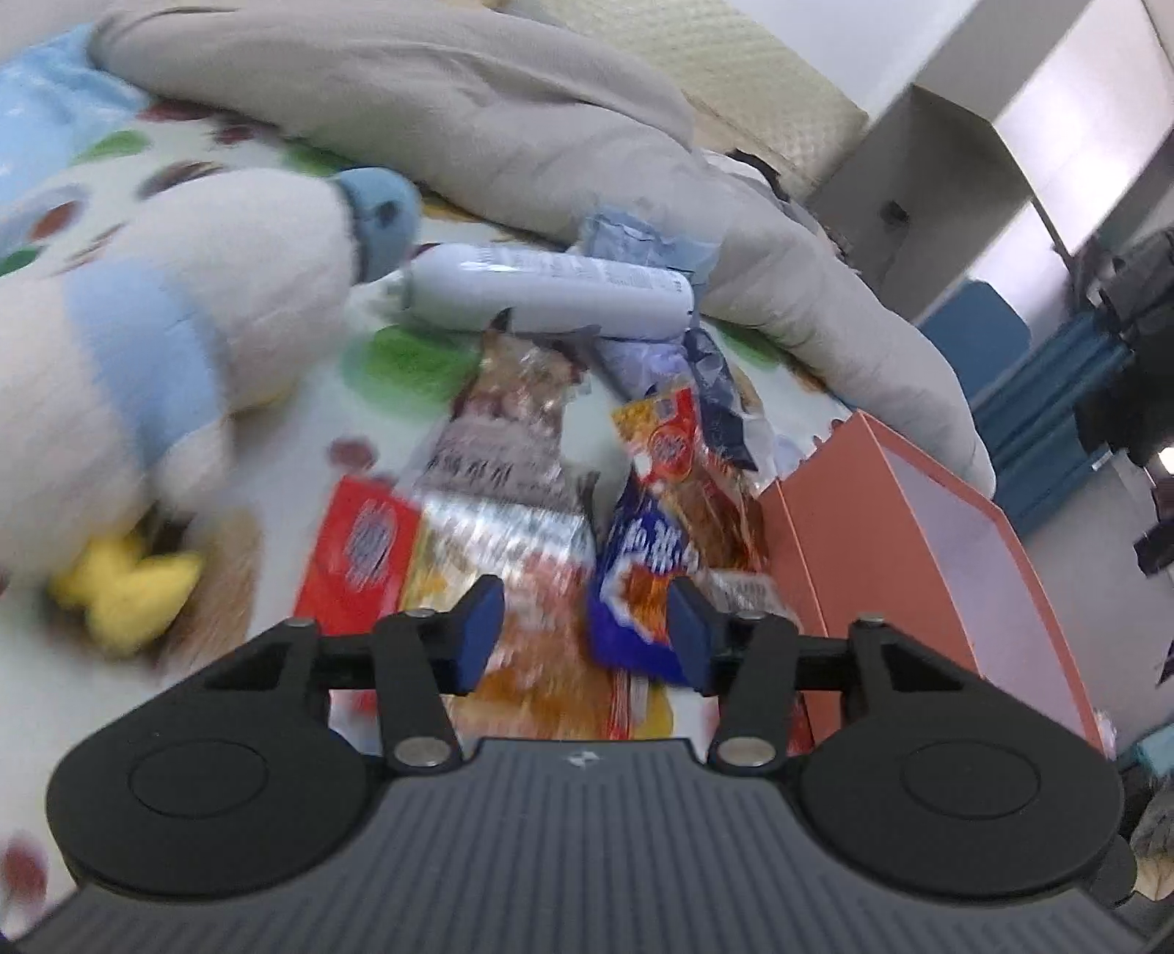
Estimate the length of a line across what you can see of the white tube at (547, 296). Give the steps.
Real size: about 5.5 cm
Edges: (546, 332), (550, 252)
Apparent size = sqrt((550 - 546)^2 + (332 - 252)^2) = 80 px
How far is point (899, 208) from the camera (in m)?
1.735
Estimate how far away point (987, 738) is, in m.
0.051
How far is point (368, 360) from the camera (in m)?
0.302
